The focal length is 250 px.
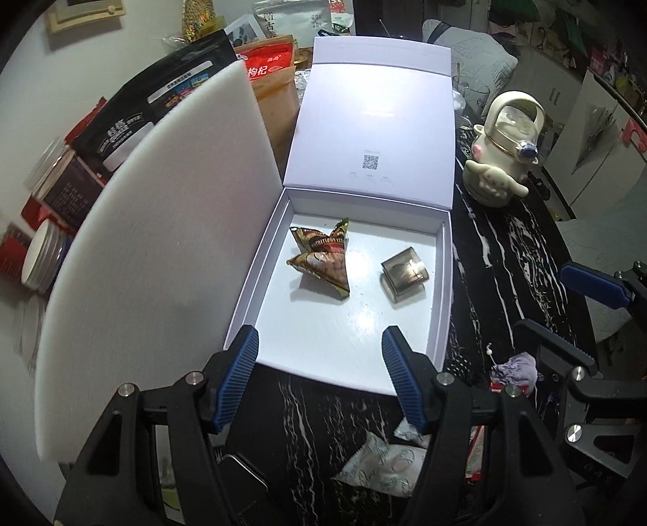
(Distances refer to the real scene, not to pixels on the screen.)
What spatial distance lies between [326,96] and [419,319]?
1.105ft

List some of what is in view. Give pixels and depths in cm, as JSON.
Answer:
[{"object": "triangular snack packet", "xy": [324, 259], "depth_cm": 28.2}, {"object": "small dark translucent case", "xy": [404, 273], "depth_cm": 28.7}, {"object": "cream character kettle", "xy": [504, 154], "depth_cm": 24.9}, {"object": "white sachet", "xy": [384, 465], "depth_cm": 17.5}, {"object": "open white box", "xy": [356, 368], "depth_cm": 27.0}, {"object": "white foam sheet", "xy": [162, 243], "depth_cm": 14.7}]

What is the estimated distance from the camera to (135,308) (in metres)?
0.13

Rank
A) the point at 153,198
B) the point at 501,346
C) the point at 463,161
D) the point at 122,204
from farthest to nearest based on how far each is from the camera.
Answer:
the point at 463,161 > the point at 501,346 > the point at 153,198 > the point at 122,204

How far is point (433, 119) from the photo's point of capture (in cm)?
27.9

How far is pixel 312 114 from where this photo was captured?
320mm

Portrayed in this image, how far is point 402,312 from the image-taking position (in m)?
0.29

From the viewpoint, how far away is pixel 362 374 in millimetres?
266

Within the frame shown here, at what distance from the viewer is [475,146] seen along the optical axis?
0.932 ft

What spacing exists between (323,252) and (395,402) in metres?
0.20

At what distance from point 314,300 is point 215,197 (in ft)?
0.58

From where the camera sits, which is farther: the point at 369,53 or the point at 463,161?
the point at 463,161

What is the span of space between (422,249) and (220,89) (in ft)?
1.00

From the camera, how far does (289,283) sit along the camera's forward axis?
0.33 m

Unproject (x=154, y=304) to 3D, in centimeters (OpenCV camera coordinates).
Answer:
(-11.7, 3.1, 14.6)

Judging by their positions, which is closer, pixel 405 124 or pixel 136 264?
pixel 136 264

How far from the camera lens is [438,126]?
0.914 ft

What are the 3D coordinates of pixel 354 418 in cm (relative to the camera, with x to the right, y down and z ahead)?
(3.9, 18.1, 24.6)
